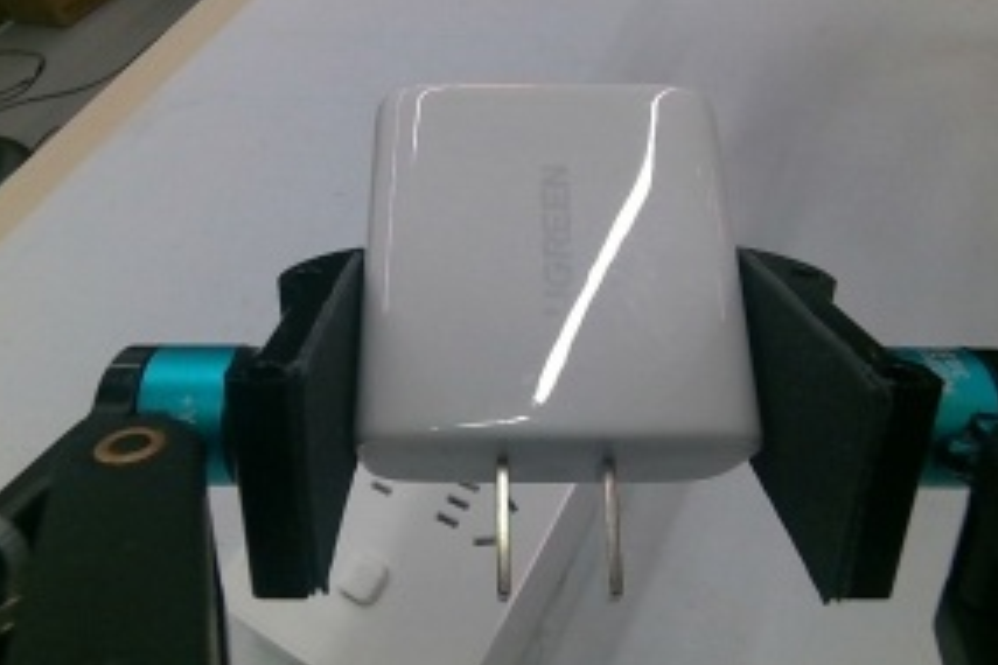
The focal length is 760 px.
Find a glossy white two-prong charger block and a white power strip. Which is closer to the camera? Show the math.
Glossy white two-prong charger block: at (555, 330), depth ≈ 7.9 cm
White power strip: at (411, 638), depth ≈ 20.8 cm
Compare the depths: 7.9 < 20.8
Closer: glossy white two-prong charger block
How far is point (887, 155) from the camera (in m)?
0.331
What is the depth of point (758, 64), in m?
0.393
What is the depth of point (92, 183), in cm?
44.8
